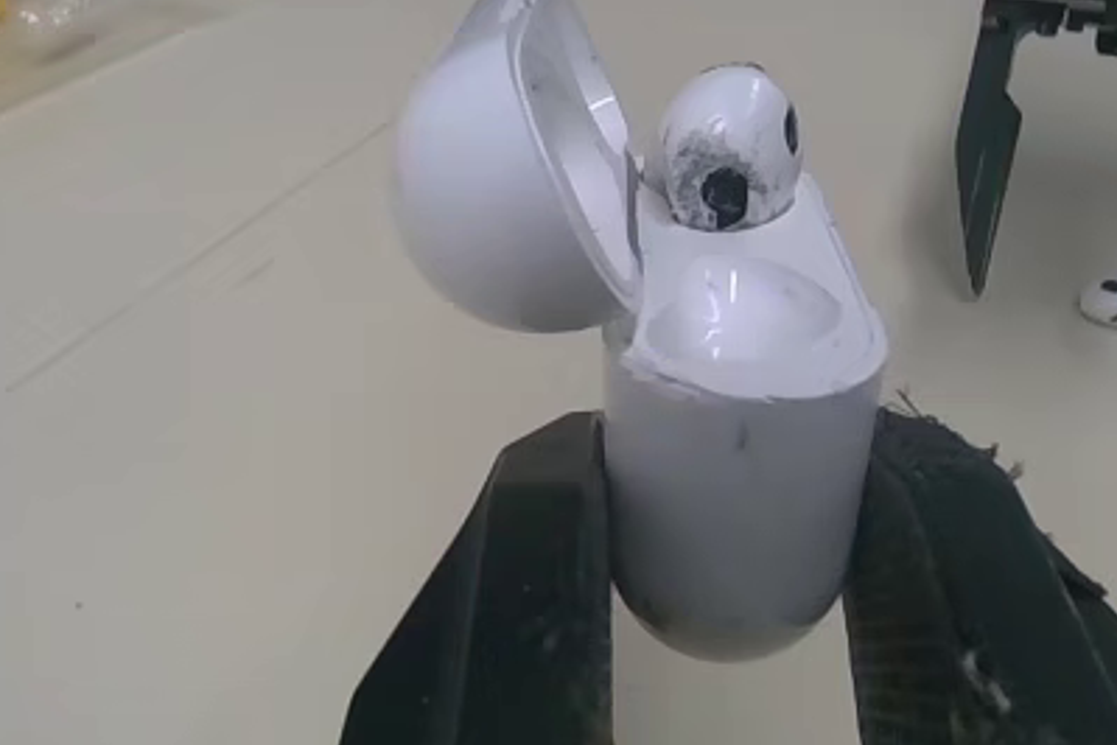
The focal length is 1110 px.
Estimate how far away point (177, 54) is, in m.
0.456
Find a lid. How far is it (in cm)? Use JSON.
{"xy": [516, 180], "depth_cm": 7.1}
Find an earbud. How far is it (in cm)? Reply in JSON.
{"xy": [729, 121], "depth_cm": 8.2}
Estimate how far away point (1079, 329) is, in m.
0.284
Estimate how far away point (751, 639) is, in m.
0.084
